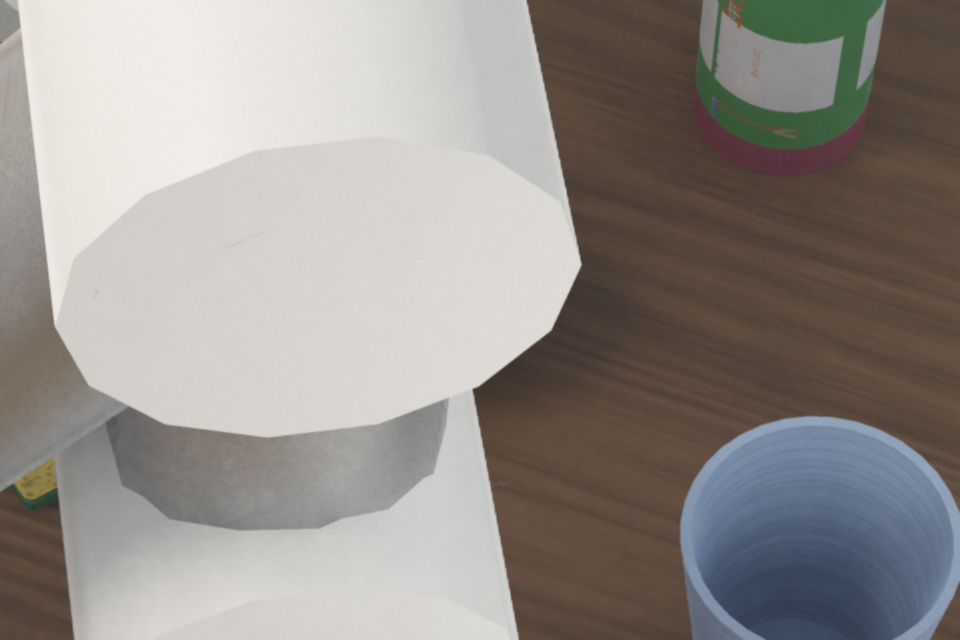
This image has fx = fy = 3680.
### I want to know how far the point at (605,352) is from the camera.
113.9 cm

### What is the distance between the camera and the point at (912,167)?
118.0 cm

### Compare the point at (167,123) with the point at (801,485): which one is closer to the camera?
The point at (167,123)

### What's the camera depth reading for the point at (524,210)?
71.4 cm

